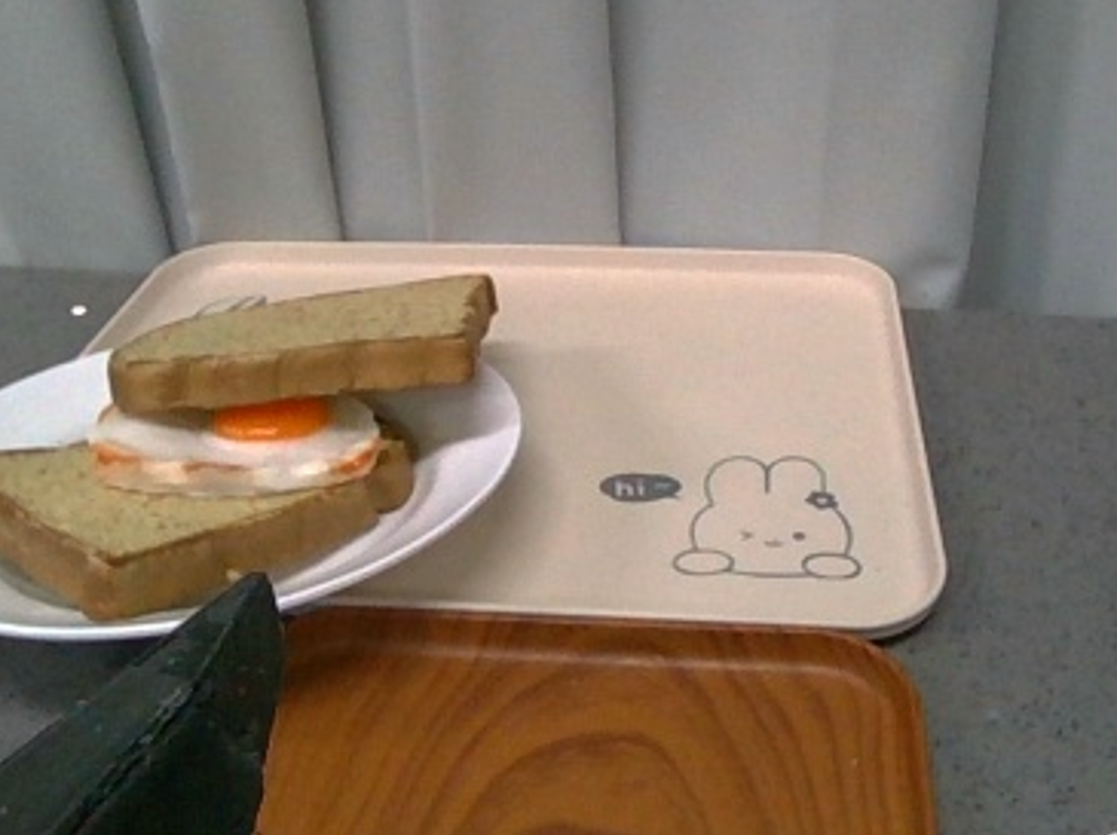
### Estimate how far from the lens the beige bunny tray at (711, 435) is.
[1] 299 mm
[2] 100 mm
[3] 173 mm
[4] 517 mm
[4] 517 mm

